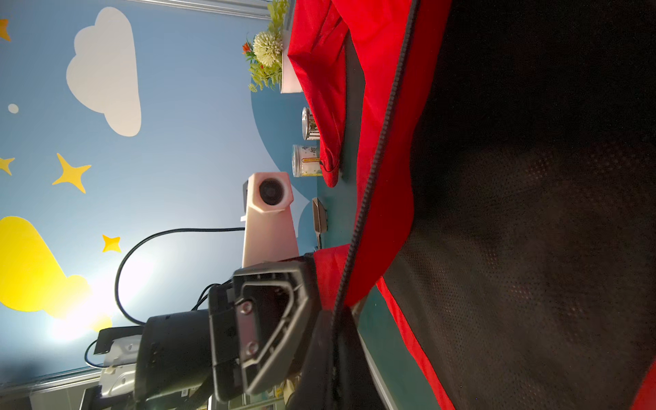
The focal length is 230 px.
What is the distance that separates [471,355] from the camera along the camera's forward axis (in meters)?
0.185

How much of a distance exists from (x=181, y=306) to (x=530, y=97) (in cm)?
97.4

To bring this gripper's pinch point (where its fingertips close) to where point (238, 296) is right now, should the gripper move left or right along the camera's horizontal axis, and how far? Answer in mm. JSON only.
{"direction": "left", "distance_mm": 54}

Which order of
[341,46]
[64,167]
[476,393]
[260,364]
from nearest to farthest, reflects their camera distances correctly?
[260,364] → [476,393] → [341,46] → [64,167]

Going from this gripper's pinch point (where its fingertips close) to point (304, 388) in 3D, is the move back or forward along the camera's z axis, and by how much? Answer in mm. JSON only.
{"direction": "back", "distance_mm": 36}

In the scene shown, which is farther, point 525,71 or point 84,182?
point 84,182

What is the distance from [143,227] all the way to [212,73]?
0.489m

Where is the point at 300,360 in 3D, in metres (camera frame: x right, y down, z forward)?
(-0.016, 0.089, 0.127)

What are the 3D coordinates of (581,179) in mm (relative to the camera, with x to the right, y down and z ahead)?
(127, -4, 116)

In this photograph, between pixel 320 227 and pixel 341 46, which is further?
pixel 320 227

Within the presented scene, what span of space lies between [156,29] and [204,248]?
0.618 m

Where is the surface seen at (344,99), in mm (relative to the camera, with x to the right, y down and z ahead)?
(29, -166, 460)

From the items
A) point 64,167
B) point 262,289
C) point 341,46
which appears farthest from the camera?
point 64,167

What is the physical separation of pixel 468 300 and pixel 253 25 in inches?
32.93

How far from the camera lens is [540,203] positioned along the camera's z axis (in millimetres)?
134

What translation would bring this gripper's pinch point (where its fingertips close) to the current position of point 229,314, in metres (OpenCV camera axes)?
(-0.061, 0.021, 0.045)

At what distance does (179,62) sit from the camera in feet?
2.195

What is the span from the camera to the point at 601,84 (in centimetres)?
10.7

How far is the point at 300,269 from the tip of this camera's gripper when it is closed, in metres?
0.049

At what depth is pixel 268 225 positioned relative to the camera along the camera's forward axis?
183 mm

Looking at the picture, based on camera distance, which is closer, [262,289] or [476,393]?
[262,289]

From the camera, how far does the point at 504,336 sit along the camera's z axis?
0.157 m

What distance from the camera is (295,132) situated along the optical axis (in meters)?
0.781

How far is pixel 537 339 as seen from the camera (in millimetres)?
136

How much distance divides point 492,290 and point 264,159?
2.336ft

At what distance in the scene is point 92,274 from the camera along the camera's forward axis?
686 millimetres

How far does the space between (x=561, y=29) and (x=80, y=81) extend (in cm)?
95.7
